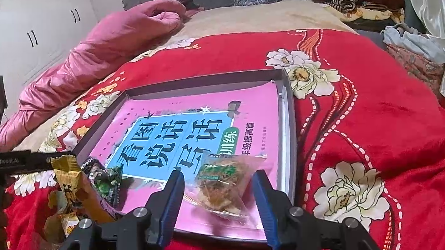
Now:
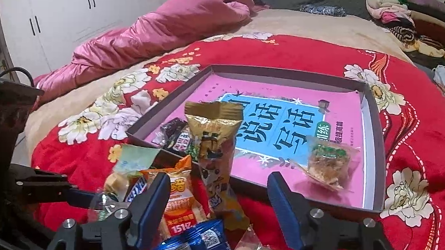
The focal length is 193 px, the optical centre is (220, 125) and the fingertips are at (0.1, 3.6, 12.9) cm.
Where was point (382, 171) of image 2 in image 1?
[293, 177]
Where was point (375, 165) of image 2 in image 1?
[290, 169]
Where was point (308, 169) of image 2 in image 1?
[199, 194]
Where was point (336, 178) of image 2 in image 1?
[229, 200]
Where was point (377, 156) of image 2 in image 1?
[290, 157]
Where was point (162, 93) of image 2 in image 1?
[83, 131]
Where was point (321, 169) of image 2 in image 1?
[207, 194]
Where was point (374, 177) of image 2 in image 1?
[288, 185]
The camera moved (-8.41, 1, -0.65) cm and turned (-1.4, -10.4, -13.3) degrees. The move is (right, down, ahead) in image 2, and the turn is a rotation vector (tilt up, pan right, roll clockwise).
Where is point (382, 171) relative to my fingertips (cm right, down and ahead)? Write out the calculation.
Match in image 1: (293, 177)
Lens distortion: too large to triangulate
Depth ≈ 12.5 cm
Right of the camera ≈ 14.8 cm
Down from the camera ≈ 4.2 cm
Offset = (right, down, depth) - fingertips = (14.8, 4.2, 12.5) - (0.1, 3.6, 12.9) = (14.7, 0.6, -0.4) cm
Between the fingers? no
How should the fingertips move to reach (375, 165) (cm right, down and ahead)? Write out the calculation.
Match in image 1: (290, 169)
Lens distortion: too large to triangulate
Depth ≈ 14.5 cm
Right of the camera ≈ 15.9 cm
Down from the camera ≈ 4.0 cm
Offset = (right, down, depth) - fingertips = (15.9, 4.0, 14.5) - (0.1, 3.6, 12.9) = (15.8, 0.4, 1.6) cm
Between the fingers? no
